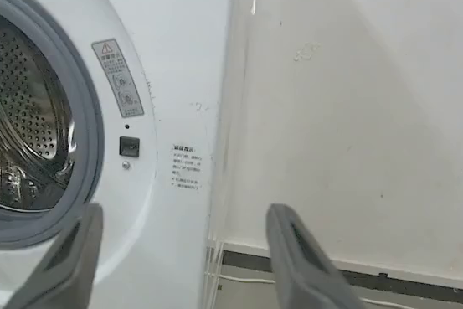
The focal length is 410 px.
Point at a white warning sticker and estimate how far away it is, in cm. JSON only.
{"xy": [106, 50], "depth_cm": 41.7}
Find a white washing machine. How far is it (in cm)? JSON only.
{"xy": [39, 12], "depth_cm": 41.9}
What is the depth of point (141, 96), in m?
0.43
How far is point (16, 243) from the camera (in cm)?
54.5
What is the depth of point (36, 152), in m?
0.89
